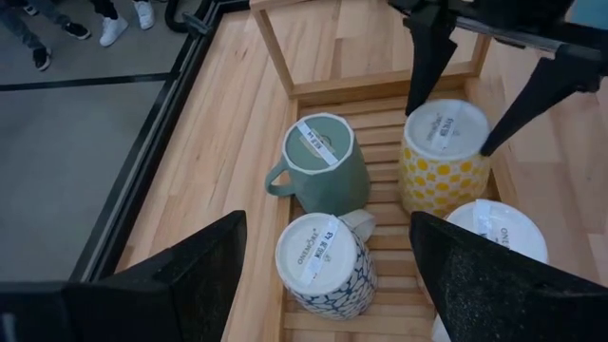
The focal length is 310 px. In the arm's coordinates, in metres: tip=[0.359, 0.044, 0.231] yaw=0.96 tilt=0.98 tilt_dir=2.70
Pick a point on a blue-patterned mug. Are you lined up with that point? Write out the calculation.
Blue-patterned mug: at (326, 269)
Spot straight below the gripper: (376, 329)
Offset right in the picture ≈ -0.028 m
Offset up in the picture ≈ 0.028 m
Picture right, in the arm's axes = (cos(yaw), sin(yaw)) = (cos(0.96), sin(0.96)) = (0.574, 0.819)
Picture up, in the arm's axes = (-sin(yaw), cos(yaw)) = (-0.819, 0.574)
Move = offset right · picture right + offset up · picture up = -0.028 · (0.574, 0.819) + 0.028 · (-0.819, 0.574) = (-0.039, -0.007) m
Target = tip + move = (0.359, 0.044) + (-0.039, -0.007) = (0.320, 0.037) m
Length of the move = √((-0.039)² + (-0.007)²) = 0.040 m
Lined up (within 0.02 m)? 0.040 ≥ 0.02, so no
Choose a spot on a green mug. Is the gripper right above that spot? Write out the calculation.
Green mug: at (321, 158)
Spot straight below the gripper: (376, 329)
Offset right in the picture ≈ -0.028 m
Offset up in the picture ≈ 0.136 m
Picture right, in the arm's axes = (cos(yaw), sin(yaw)) = (cos(0.96), sin(0.96)) = (0.574, 0.819)
Picture up, in the arm's axes = (-sin(yaw), cos(yaw)) = (-0.819, 0.574)
Move = offset right · picture right + offset up · picture up = -0.028 · (0.574, 0.819) + 0.136 · (-0.819, 0.574) = (-0.127, 0.055) m
Target = tip + move = (0.359, 0.044) + (-0.127, 0.055) = (0.232, 0.099) m
Length of the move = √((-0.127)² + 0.055²) = 0.138 m
Lined up (within 0.02 m)? 0.138 ≥ 0.02, so no
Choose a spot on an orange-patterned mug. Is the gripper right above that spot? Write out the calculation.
Orange-patterned mug: at (444, 167)
Spot straight below the gripper: (376, 329)
Offset right in the picture ≈ 0.075 m
Offset up in the picture ≈ 0.102 m
Picture right, in the arm's axes = (cos(yaw), sin(yaw)) = (cos(0.96), sin(0.96)) = (0.574, 0.819)
Picture up, in the arm's axes = (-sin(yaw), cos(yaw)) = (-0.819, 0.574)
Move = offset right · picture right + offset up · picture up = 0.075 · (0.574, 0.819) + 0.102 · (-0.819, 0.574) = (-0.040, 0.120) m
Target = tip + move = (0.359, 0.044) + (-0.040, 0.120) = (0.319, 0.164) m
Length of the move = √((-0.040)² + 0.120²) = 0.126 m
Lined up (within 0.02 m)? 0.126 ≥ 0.02, so no
